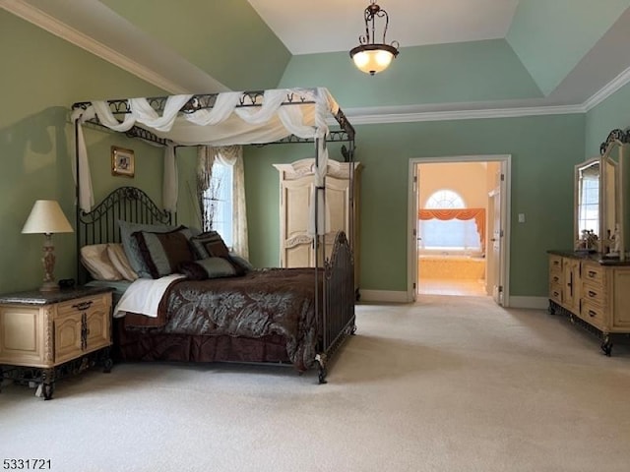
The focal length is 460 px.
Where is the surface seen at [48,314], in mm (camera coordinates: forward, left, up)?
(2963, 1714, -504)

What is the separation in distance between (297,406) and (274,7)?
3.85m

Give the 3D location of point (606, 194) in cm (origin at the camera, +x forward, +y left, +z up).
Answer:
(479, -304, 44)

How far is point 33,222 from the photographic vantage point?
10.4 feet

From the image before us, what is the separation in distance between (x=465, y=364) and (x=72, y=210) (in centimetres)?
349

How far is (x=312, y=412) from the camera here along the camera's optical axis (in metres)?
2.83

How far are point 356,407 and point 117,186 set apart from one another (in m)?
3.06

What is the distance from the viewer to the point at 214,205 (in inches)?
243

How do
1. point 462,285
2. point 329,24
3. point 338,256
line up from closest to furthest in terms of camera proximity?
1. point 338,256
2. point 329,24
3. point 462,285

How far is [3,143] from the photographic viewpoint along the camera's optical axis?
126 inches

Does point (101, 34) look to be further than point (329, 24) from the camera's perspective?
No

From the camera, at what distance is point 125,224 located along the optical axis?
4043 millimetres

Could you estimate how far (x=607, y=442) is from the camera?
2.45 meters

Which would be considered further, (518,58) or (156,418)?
(518,58)

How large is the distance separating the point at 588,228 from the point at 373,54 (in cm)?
332

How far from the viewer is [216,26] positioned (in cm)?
436

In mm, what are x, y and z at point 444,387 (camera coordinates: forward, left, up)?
(3225, -907, -1066)

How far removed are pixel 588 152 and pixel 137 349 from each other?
578 centimetres

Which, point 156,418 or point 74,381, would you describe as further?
point 74,381

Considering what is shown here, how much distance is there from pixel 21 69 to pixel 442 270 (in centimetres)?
830

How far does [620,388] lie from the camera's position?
3207 mm

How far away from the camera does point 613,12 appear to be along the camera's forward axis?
3389mm

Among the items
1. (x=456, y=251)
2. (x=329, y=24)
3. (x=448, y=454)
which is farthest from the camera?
(x=456, y=251)
